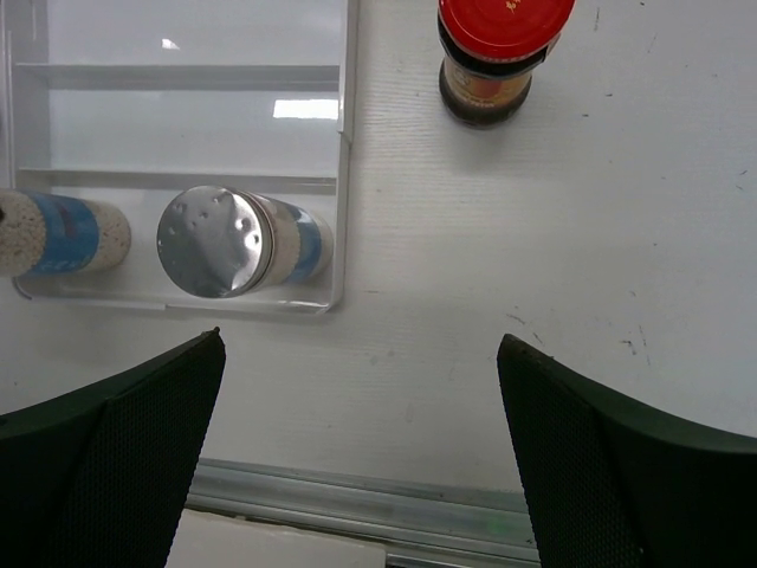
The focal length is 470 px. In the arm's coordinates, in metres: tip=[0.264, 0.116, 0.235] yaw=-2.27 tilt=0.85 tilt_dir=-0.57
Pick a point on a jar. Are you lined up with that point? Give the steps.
Jar: pixel (499, 49)
Going straight down, the gripper lands at: (412, 298)
Gap right in the image ~ 0.051 m
Gap up in the image ~ 0.132 m
Image right, in the arm's axes = (cos(yaw), sin(yaw)) = (cos(-2.27), sin(-2.27)) = (-0.644, -0.765)
Image up, in the arm's axes = (-sin(yaw), cos(yaw)) = (0.765, -0.644)
Move = gap right * image right + gap up * image up = 0.051 * (-0.644, -0.765) + 0.132 * (0.765, -0.644) = (0.068, -0.124) m
Target = tip + move = (0.264, 0.116) + (0.068, -0.124) = (0.332, -0.008) m
Length of the move = sqrt(0.068**2 + (-0.124)**2) = 0.141 m
Lined up (within 0.02 m)? 0.141 >= 0.02, so no
